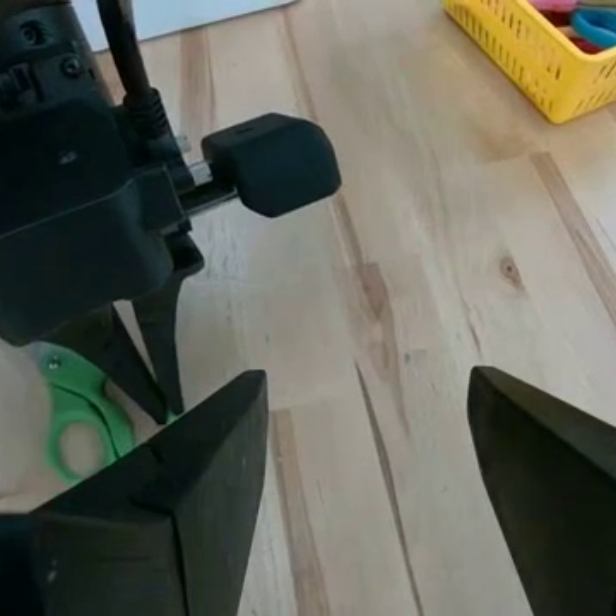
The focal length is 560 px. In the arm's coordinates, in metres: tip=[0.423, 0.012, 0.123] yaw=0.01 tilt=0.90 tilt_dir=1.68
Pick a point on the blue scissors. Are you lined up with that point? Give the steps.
Blue scissors: at (606, 28)
Going straight down, the gripper lands at: (392, 516)
Offset right in the picture ≈ 0.143 m
Offset up in the picture ≈ 0.274 m
Picture right, in the arm's axes = (cos(yaw), sin(yaw)) = (cos(0.01), sin(0.01)) = (1.000, 0.010)
Picture up, in the arm's axes = (-sin(yaw), cos(yaw)) = (-0.010, 1.000)
Move = offset right · picture right + offset up · picture up = 0.143 · (1.000, 0.010) + 0.274 · (-0.010, 1.000) = (0.140, 0.275) m
New position = tip + move = (0.423, 0.012) + (0.140, 0.275) = (0.563, 0.287) m
Distance to move = √(0.140² + 0.275²) = 0.309 m
Lined up (within 0.02 m)? 0.309 ≥ 0.02, so no
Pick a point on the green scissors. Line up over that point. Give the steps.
Green scissors: at (84, 408)
Going straight down, the gripper lands at: (392, 516)
Offset right in the picture ≈ -0.131 m
Offset up in the picture ≈ 0.043 m
Picture right, in the arm's axes = (cos(yaw), sin(yaw)) = (cos(0.01), sin(0.01)) = (1.000, 0.010)
Picture up, in the arm's axes = (-sin(yaw), cos(yaw)) = (-0.010, 1.000)
Move = offset right · picture right + offset up · picture up = -0.131 · (1.000, 0.010) + 0.043 · (-0.010, 1.000) = (-0.131, 0.042) m
New position = tip + move = (0.423, 0.012) + (-0.131, 0.042) = (0.292, 0.054) m
Distance to move = √((-0.131)² + 0.042²) = 0.138 m
Lined up before moving (within 0.02 m)? 0.138 ≥ 0.02, so no
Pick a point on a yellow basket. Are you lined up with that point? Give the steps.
Yellow basket: at (572, 79)
Going straight down, the gripper lands at: (392, 516)
Offset right in the picture ≈ 0.104 m
Offset up in the picture ≈ 0.206 m
Picture right, in the arm's axes = (cos(yaw), sin(yaw)) = (cos(0.01), sin(0.01)) = (1.000, 0.010)
Picture up, in the arm's axes = (-sin(yaw), cos(yaw)) = (-0.010, 1.000)
Move = offset right · picture right + offset up · picture up = 0.104 · (1.000, 0.010) + 0.206 · (-0.010, 1.000) = (0.102, 0.207) m
New position = tip + move = (0.423, 0.012) + (0.102, 0.207) = (0.525, 0.219) m
Distance to move = √(0.102² + 0.207²) = 0.231 m
Lined up (within 0.02 m)? 0.231 ≥ 0.02, so no
